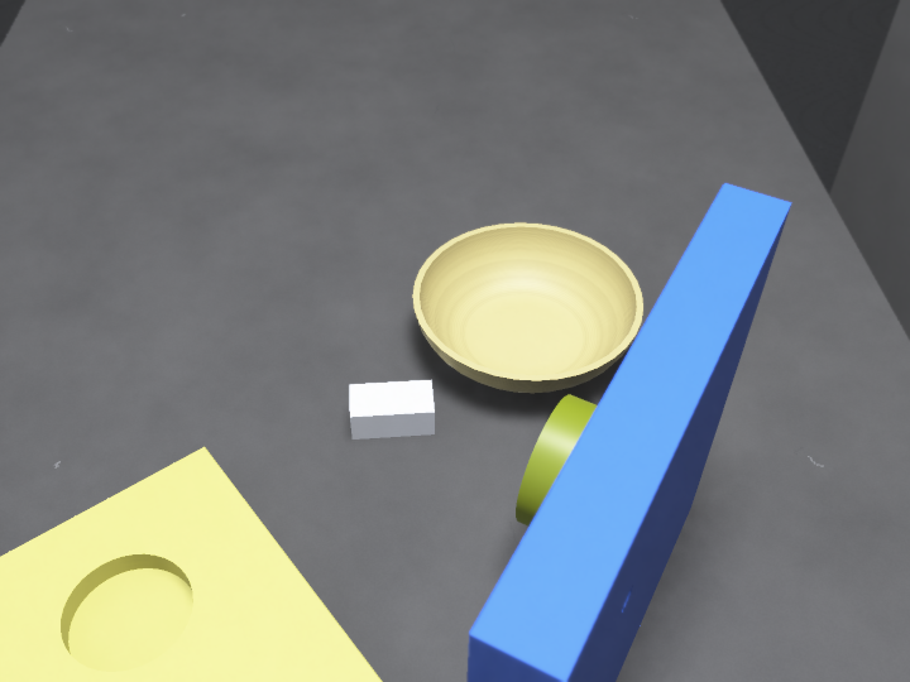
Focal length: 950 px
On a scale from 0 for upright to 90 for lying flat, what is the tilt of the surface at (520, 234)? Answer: 14°
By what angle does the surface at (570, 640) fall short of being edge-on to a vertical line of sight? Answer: 90°
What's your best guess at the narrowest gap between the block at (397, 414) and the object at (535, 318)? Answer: 0.010 m
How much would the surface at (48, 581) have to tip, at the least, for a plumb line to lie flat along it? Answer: 90°
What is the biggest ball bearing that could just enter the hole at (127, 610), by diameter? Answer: 0.045 m
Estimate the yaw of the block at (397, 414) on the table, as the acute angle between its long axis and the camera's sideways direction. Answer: 5°
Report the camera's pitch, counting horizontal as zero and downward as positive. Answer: 46°
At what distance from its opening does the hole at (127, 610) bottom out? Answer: 0.010 m
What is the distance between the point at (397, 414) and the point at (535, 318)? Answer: 0.094 m
